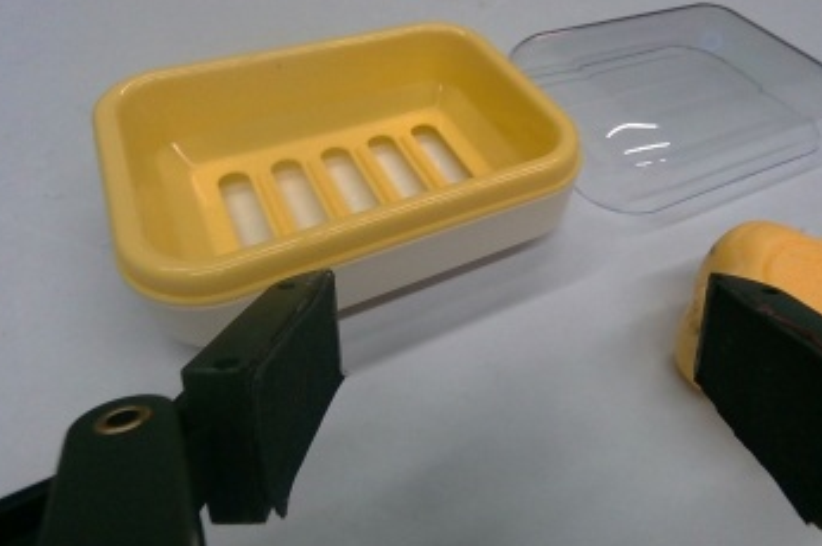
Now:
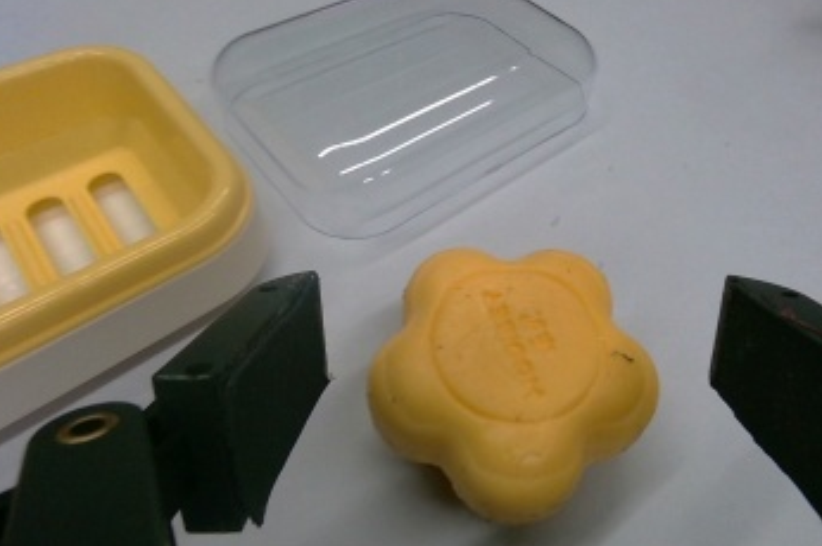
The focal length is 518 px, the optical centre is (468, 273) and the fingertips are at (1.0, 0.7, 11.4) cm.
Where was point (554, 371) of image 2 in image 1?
out of view
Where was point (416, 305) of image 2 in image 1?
[739, 258]
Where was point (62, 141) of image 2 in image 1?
[397, 93]
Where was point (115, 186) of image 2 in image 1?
[425, 136]
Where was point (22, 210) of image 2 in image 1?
[365, 141]
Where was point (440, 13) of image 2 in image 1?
[675, 44]
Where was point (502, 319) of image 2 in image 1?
out of view
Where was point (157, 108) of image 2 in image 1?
[496, 75]
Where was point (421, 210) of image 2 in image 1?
[682, 199]
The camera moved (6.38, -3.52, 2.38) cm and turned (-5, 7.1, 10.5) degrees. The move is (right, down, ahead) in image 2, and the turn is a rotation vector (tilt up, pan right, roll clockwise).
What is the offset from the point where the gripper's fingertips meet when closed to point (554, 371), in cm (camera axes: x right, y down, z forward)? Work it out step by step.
Match in image 1: out of view, so can't triangulate
Depth: about 10.8 cm
Right of the camera = (x - centre x) * depth / focal length = (554 - 468) * 10.8 / 518 = 1.8 cm
Down from the camera = (y - centre y) * depth / focal length = (371 - 273) * 10.8 / 518 = 2.0 cm
From the fingertips = (right, down, depth) - fingertips = (1.8, 2.0, 10.8) - (1.0, 0.7, 11.4) = (0.8, 1.3, -0.6) cm
Between the fingers? maybe
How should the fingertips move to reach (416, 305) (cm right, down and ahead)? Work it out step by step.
Match in image 1: (739, 258)
Lens distortion: small
Corrected for the turn = (739, 258) rotated by (5, -7.1, -10.5) degrees = (654, 173)
Parallax in x = 654 - 416 = 238 px
Pixels from centre = 654 - 468 = 186 px
Depth = (focal length * move right - pixels from centre * move ahead) / parallax = (518 * 6.38 - 186 * 2.38) / 238 = (3304.84 - 442.68) / 238 = 2862.16 / 238 = 12.0 cm
Right of the camera = (x - centre x) * depth / focal length = (416 - 468) * 12.0 / 518 = -1.2 cm
Down from the camera = (y - centre y) * depth / focal length = (305 - 273) * 12.0 / 518 = 0.7 cm
From the fingertips = (right, down, depth) - fingertips = (-1.2, 0.7, 12.0) - (1.0, 0.7, 11.4) = (-2.2, 0.0, 0.6) cm
Between the fingers? maybe
